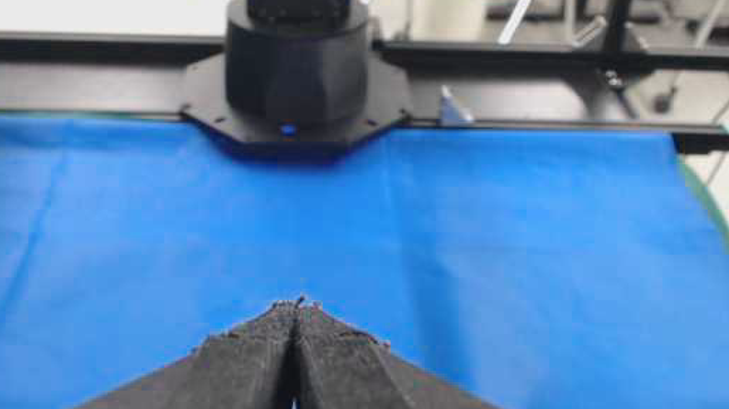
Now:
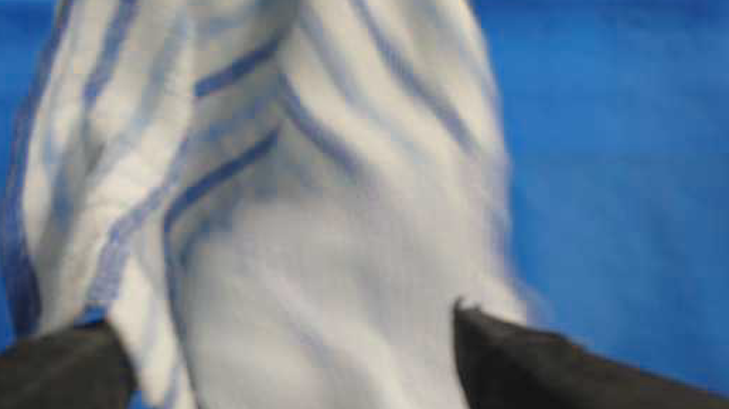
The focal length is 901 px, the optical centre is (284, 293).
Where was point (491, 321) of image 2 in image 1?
on the gripper
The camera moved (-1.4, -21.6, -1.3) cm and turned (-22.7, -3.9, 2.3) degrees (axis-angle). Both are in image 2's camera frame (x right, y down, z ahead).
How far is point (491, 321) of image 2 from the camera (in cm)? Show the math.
Same point in image 1: it moves with the camera, so can't triangulate
Depth by eye ≈ 14.8 cm
